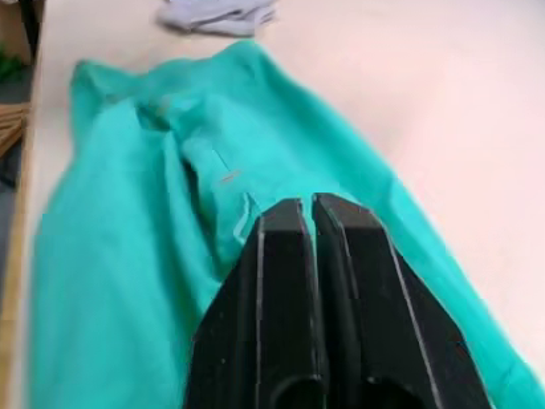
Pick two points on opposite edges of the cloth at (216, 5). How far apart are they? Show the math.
Actual size: about 11.6 cm
Endpoints: (163, 5), (272, 5)
Size in pixels = 272 - 163 = 109 px
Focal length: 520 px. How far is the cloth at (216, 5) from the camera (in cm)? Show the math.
Depth = focal length * actual size / size in pixels = 520 * 11.6 / 109 = 55.3 cm
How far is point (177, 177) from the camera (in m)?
0.256
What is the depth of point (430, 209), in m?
0.312
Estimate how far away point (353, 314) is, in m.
0.064
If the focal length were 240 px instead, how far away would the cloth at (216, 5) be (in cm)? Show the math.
Depth = focal length * actual size / size in pixels = 240 * 11.6 / 109 = 25.5 cm
